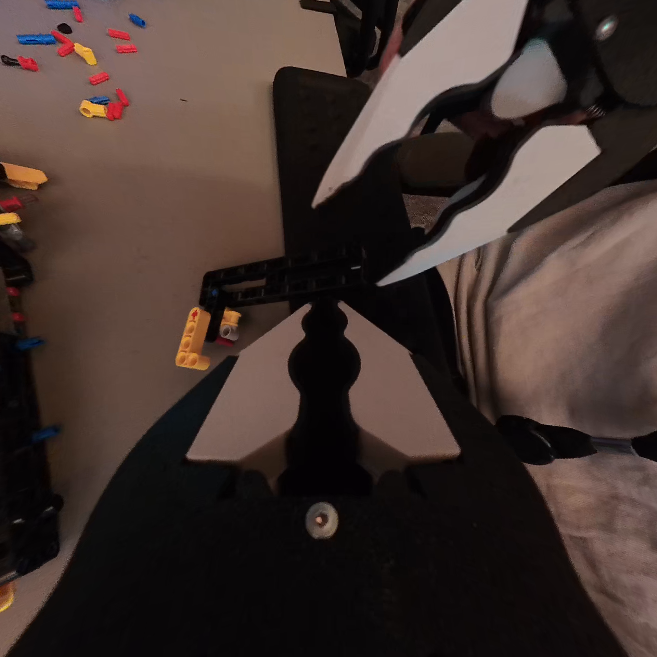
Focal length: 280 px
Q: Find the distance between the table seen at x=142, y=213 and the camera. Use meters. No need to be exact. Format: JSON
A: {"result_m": 0.19}
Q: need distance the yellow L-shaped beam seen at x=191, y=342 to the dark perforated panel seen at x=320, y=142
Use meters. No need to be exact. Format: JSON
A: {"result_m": 0.19}
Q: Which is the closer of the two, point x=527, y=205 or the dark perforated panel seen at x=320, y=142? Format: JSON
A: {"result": "point x=527, y=205"}
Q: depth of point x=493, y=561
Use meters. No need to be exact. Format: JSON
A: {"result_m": 0.04}
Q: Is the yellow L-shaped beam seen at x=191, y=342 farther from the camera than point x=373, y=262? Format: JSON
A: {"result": false}
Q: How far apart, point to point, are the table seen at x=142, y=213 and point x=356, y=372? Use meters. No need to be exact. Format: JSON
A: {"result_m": 0.19}
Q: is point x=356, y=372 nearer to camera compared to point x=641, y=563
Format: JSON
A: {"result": true}
